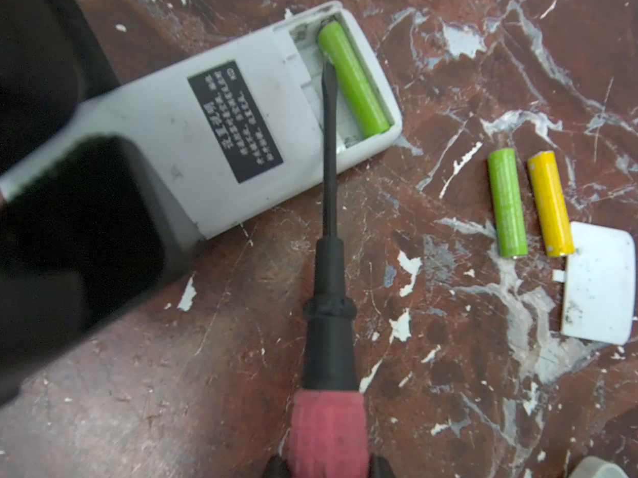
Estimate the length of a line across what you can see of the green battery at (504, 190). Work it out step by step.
True span ≈ 4.3 cm
Edge pixels: (499, 149), (514, 257)
Span in the image = √((514 - 499)² + (257 - 149)²) = 109 px
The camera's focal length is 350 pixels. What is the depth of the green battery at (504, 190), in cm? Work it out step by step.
Depth = focal length × true span / span in the image = 350 × 4.3 / 109 = 13.8 cm
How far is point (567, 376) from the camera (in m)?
0.155
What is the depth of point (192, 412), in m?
0.124
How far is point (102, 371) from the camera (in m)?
0.120
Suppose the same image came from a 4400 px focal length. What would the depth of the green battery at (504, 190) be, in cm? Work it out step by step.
Depth = focal length × true span / span in the image = 4400 × 4.3 / 109 = 173.6 cm
